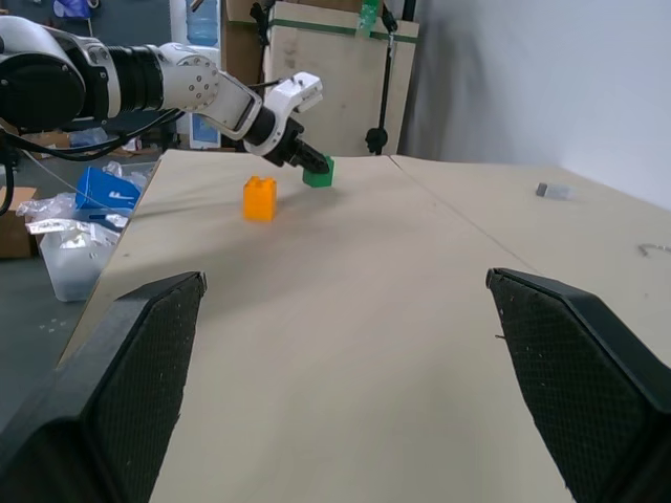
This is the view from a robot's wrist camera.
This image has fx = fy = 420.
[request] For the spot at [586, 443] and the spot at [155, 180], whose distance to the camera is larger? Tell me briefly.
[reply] That's the spot at [155, 180].
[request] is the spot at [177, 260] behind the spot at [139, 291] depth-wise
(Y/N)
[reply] Y
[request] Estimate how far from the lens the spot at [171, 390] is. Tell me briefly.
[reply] I'd estimate 3.1 inches.
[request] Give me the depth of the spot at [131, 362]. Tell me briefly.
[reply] I'd say 2.5 inches.
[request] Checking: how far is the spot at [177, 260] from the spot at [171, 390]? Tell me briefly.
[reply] Roughly 12.2 inches.
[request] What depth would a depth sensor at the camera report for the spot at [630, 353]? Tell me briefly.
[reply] Looks like 2.5 inches.
